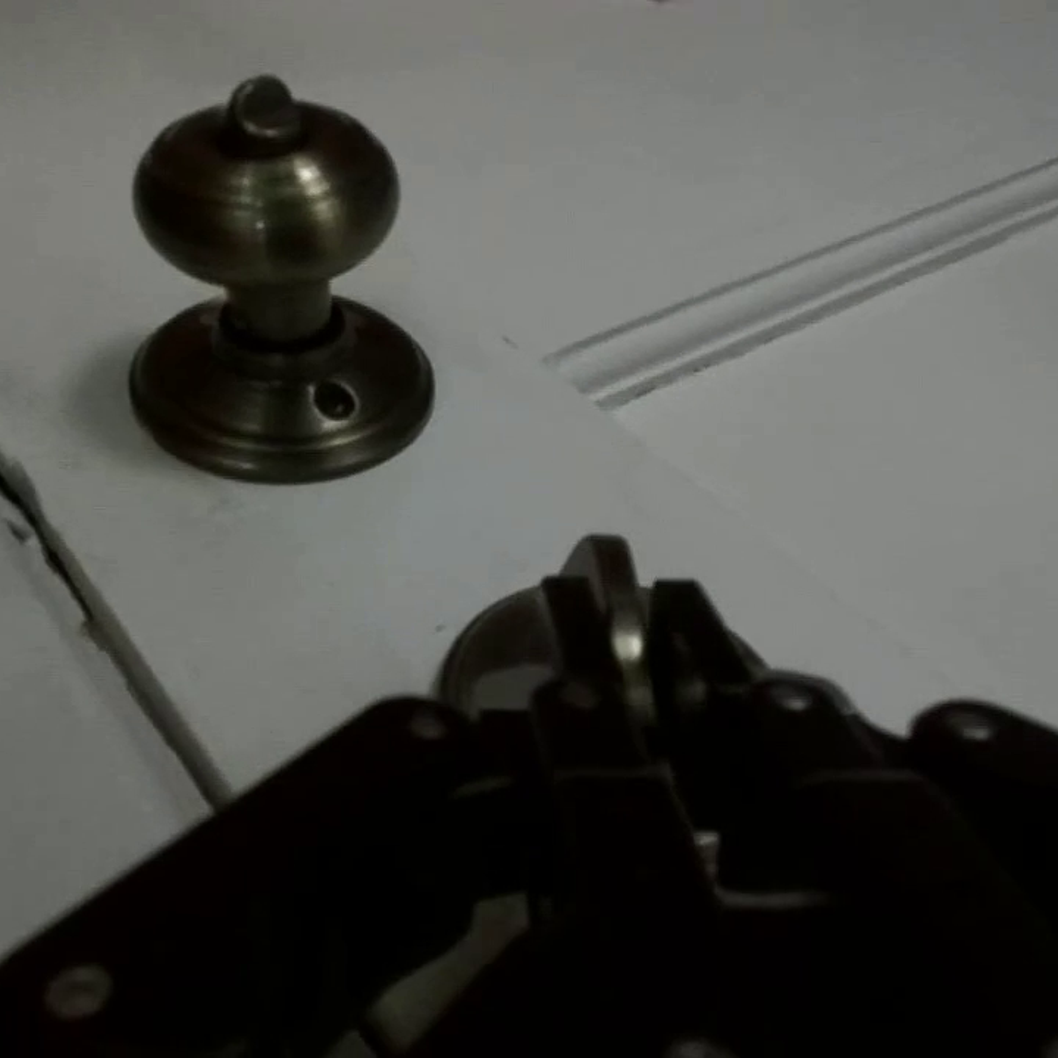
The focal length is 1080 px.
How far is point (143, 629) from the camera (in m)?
0.20
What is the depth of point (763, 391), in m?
0.30
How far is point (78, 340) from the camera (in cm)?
25.8
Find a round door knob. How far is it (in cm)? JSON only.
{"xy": [276, 379], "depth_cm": 23.2}
